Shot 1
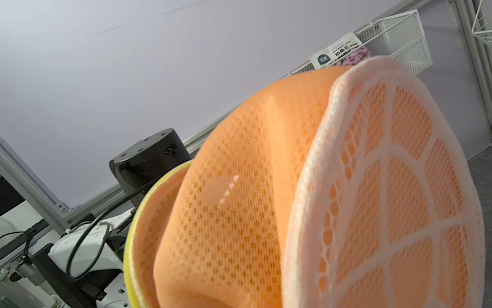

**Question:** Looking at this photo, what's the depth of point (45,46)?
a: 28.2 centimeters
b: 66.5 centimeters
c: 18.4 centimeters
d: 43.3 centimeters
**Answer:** b: 66.5 centimeters

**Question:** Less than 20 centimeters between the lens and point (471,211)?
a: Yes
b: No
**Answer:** a: Yes

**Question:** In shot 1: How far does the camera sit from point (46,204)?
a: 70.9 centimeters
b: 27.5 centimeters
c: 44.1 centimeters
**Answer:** a: 70.9 centimeters

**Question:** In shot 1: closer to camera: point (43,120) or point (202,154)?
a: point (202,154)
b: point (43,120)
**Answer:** a: point (202,154)

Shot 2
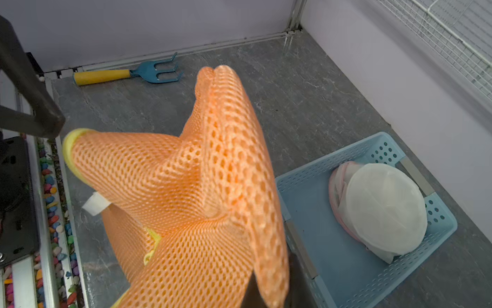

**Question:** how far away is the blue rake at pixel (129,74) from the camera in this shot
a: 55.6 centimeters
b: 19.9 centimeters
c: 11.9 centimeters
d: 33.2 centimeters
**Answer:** a: 55.6 centimeters

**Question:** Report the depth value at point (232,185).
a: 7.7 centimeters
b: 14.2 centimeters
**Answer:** a: 7.7 centimeters

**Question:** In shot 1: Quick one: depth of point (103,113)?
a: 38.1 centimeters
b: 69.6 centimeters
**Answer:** b: 69.6 centimeters

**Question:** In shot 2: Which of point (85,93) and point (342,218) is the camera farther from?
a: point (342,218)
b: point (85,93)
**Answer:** b: point (85,93)

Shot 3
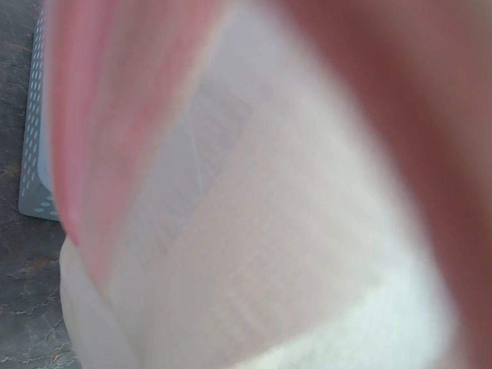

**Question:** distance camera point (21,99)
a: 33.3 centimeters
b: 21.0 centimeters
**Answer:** a: 33.3 centimeters

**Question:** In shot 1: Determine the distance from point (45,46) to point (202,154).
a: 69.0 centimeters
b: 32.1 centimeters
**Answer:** a: 69.0 centimeters

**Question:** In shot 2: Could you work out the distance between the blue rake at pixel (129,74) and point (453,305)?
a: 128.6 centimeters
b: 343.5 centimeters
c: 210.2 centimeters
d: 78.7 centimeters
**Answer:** d: 78.7 centimeters

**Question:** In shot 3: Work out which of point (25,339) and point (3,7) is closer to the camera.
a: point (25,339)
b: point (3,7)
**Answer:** a: point (25,339)

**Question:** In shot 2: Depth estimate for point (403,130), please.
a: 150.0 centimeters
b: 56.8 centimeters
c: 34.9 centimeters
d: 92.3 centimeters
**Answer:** b: 56.8 centimeters

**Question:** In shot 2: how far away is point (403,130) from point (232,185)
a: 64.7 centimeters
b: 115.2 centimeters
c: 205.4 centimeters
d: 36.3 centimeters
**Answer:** a: 64.7 centimeters

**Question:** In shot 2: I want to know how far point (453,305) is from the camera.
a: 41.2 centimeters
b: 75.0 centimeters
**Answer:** a: 41.2 centimeters

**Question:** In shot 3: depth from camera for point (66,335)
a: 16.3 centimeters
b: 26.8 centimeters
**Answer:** b: 26.8 centimeters

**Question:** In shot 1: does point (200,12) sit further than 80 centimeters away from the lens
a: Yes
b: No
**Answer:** b: No

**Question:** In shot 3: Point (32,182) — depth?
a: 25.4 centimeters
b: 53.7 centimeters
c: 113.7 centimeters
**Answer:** a: 25.4 centimeters

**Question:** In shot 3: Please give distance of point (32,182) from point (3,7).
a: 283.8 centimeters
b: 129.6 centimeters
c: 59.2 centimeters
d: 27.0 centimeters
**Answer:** d: 27.0 centimeters

